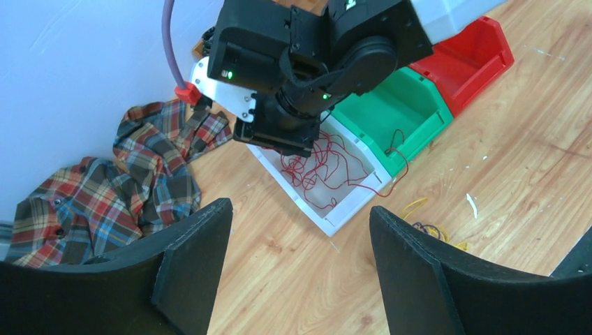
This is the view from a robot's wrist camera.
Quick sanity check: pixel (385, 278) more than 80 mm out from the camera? yes
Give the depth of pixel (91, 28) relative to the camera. 496 mm
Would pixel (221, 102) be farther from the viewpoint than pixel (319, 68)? yes
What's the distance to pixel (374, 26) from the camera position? 197 mm
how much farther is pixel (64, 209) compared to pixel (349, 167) 87 mm
